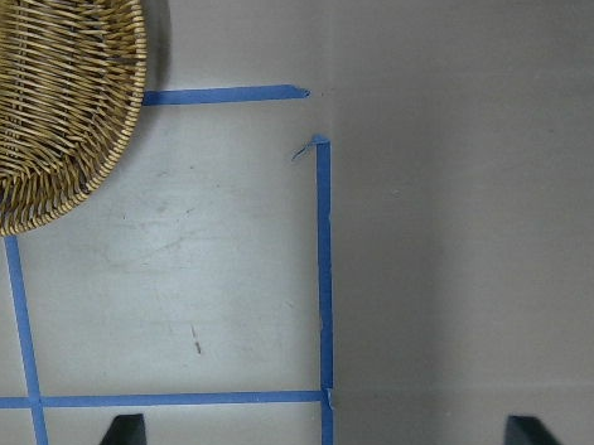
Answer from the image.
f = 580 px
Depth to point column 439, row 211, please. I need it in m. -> ~0.434 m.
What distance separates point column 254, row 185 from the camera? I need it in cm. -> ~42.6 cm.
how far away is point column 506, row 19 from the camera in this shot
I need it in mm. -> ~408 mm.
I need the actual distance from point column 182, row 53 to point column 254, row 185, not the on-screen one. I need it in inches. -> ~4.1 in.
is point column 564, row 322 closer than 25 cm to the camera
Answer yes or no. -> No.
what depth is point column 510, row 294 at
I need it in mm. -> ~450 mm.
